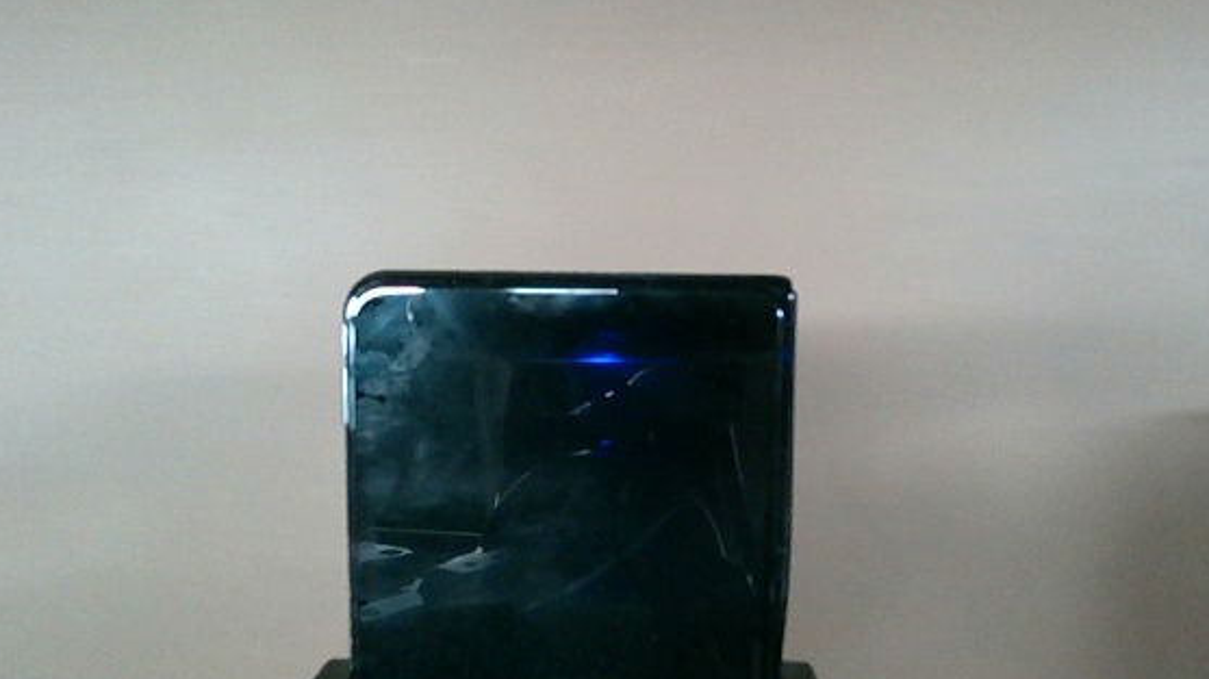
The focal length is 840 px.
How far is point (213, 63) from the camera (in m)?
0.290
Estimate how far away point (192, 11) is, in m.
0.288
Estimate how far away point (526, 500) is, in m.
0.144
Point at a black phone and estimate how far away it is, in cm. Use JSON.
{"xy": [569, 441], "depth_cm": 14.3}
